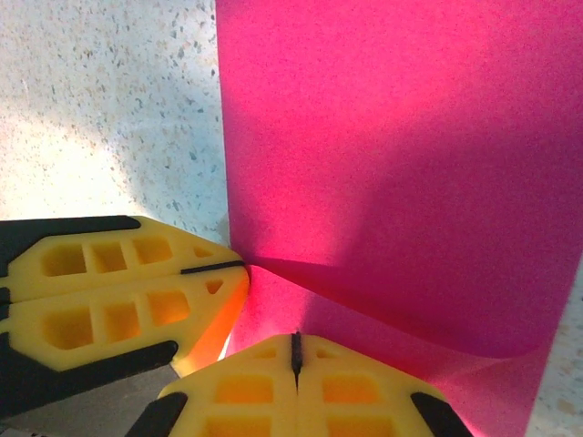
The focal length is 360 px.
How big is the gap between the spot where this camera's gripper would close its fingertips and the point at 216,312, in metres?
0.025

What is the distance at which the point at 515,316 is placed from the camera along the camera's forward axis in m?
0.070

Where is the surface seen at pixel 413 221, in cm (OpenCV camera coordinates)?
(2.7, 0.0, 7.9)

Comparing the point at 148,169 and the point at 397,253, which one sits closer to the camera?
the point at 397,253

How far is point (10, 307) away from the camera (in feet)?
0.263

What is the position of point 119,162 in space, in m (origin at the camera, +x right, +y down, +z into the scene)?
(-0.085, -0.029, 0.174)

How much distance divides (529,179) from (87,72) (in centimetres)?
19.5

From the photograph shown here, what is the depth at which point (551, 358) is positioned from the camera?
2.67 inches

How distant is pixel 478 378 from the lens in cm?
7.8

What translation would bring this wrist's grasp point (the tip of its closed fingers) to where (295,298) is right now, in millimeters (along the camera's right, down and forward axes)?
(-1, -11, 16)

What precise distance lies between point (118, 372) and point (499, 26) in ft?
0.333

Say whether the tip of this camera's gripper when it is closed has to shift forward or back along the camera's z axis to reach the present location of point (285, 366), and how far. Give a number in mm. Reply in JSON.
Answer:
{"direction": "back", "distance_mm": 21}

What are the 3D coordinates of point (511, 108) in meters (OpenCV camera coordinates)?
(0.039, -0.020, 0.062)

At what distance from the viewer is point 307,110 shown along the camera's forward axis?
3.61 inches

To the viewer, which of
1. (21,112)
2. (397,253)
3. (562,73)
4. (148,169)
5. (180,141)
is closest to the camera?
(562,73)

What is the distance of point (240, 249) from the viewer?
0.406 feet

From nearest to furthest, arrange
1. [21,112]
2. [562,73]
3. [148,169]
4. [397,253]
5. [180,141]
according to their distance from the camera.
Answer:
[562,73], [397,253], [180,141], [148,169], [21,112]

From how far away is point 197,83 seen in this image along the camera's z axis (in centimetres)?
12.0

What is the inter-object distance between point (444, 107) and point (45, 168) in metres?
0.291

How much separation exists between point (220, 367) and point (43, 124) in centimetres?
24.9

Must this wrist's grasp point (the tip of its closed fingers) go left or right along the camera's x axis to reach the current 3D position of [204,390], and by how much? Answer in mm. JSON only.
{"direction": "left", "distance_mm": 17}

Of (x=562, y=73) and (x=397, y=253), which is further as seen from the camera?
(x=397, y=253)

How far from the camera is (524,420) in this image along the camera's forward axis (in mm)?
74

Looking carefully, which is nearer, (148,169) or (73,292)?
(73,292)

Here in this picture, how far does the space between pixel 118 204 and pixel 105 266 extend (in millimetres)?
93

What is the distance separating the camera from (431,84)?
70 mm
